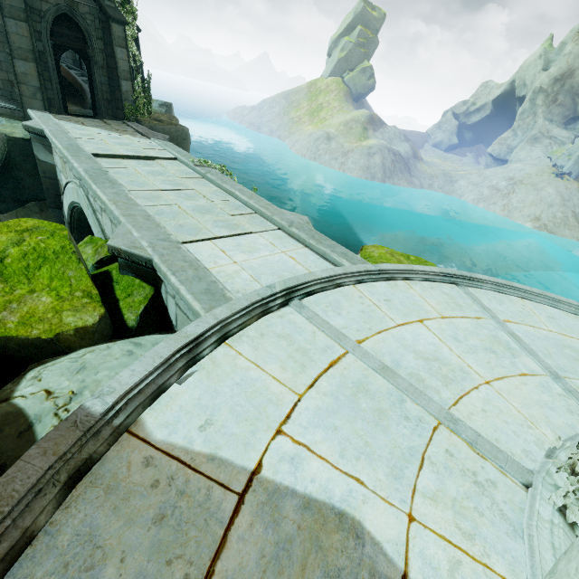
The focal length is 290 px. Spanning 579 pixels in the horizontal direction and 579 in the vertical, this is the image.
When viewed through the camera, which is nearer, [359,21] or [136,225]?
[136,225]

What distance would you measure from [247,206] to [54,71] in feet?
37.1

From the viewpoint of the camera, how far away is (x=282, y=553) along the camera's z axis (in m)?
2.27

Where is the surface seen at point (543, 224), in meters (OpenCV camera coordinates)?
(34.27, -8.74, 39.09)

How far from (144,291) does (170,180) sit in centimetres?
500

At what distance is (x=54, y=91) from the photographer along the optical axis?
1223cm

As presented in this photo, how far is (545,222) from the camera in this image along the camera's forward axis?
1544 inches

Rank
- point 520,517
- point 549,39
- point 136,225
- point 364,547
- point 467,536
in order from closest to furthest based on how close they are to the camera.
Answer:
point 364,547 < point 467,536 < point 520,517 < point 136,225 < point 549,39

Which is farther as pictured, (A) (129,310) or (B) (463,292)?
(B) (463,292)

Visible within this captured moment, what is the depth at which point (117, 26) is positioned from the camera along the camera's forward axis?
12508 millimetres

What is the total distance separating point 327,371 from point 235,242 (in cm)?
384

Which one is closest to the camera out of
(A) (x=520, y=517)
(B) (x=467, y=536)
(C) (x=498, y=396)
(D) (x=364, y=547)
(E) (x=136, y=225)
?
(D) (x=364, y=547)

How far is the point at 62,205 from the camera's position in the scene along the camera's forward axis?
1125 centimetres

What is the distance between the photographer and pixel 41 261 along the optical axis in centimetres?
480

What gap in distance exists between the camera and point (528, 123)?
50.4 metres

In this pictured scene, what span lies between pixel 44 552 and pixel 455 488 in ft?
11.7

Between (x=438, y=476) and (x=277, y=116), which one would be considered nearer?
(x=438, y=476)

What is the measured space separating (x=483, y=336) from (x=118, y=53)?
17647mm

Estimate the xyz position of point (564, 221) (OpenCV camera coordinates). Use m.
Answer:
(37.32, -9.28, 39.34)

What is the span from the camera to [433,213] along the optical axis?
41.3 meters

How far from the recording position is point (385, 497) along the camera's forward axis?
9.09ft

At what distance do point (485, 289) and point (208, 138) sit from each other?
64.6m

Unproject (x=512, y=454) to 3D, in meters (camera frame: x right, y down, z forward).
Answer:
(2.67, 1.97, 3.46)
